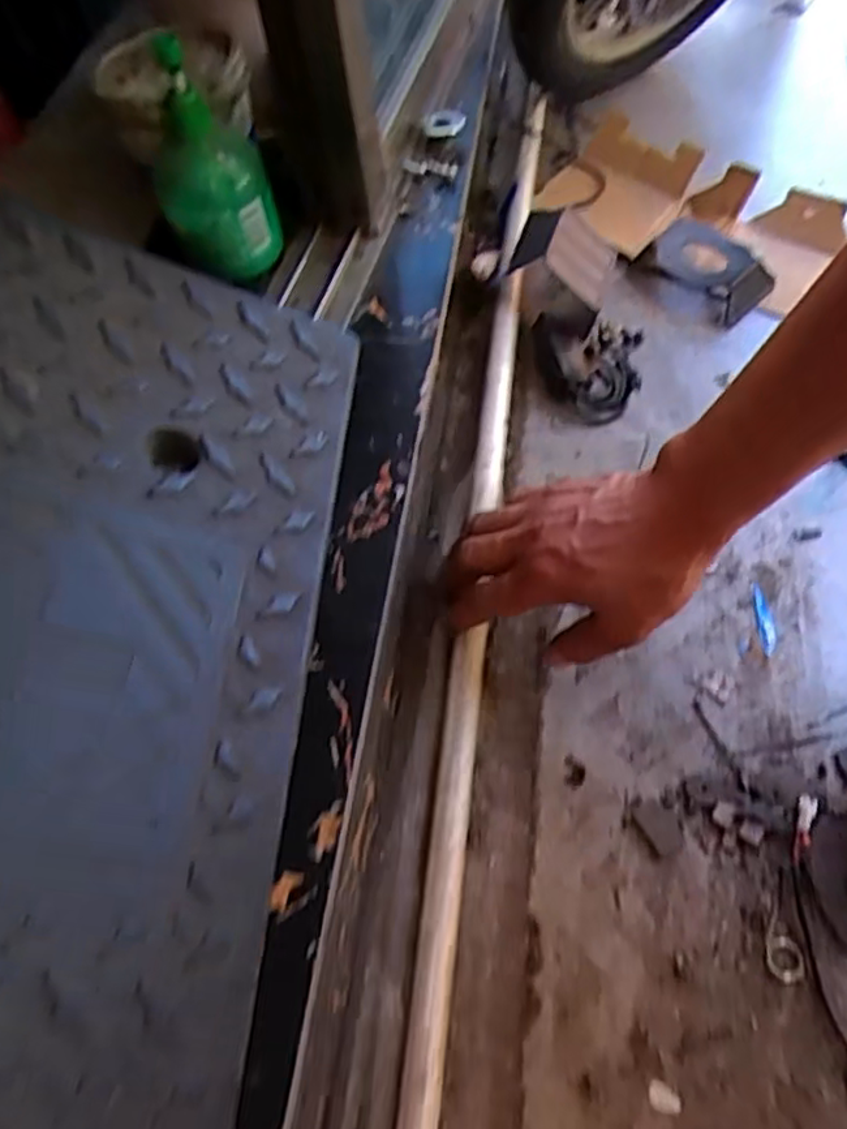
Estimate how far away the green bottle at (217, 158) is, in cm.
59.2
